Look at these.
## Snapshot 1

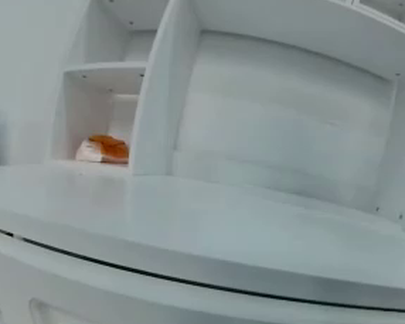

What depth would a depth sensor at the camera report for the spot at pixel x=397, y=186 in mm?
439mm

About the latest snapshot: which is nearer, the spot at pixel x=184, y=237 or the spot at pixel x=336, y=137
the spot at pixel x=184, y=237

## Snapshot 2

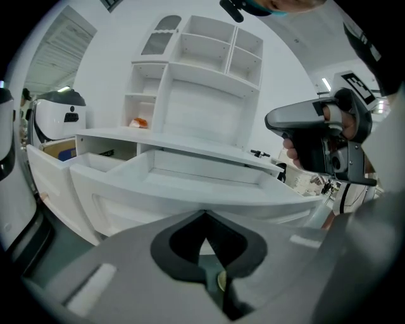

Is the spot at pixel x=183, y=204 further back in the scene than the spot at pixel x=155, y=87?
no

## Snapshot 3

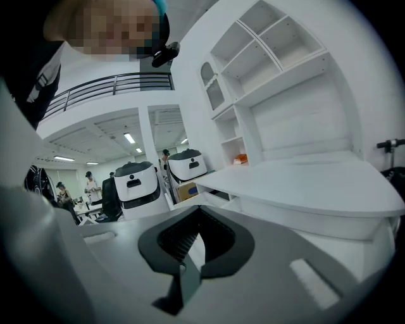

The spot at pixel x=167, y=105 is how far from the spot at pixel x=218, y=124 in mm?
1750mm

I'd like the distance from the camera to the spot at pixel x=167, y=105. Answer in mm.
1991mm

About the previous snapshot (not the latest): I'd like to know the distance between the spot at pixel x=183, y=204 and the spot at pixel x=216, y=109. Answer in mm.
860mm

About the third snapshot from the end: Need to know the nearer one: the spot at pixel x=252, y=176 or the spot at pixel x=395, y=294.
the spot at pixel x=395, y=294

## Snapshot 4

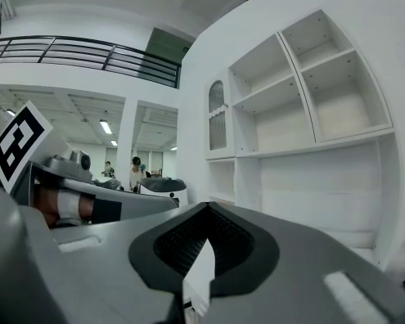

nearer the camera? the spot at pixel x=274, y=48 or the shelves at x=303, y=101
the shelves at x=303, y=101

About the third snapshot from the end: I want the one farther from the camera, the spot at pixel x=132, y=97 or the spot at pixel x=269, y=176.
the spot at pixel x=132, y=97

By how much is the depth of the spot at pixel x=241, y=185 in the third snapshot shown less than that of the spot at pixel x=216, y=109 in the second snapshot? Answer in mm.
376mm

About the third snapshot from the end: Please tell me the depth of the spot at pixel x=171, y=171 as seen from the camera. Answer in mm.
374mm

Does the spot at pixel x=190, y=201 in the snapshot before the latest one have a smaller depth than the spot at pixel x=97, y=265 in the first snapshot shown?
no

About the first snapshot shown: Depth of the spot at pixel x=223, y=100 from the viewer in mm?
689mm

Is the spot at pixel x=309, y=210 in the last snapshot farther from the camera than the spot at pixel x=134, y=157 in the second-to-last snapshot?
no

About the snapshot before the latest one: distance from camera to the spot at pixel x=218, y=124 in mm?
868mm

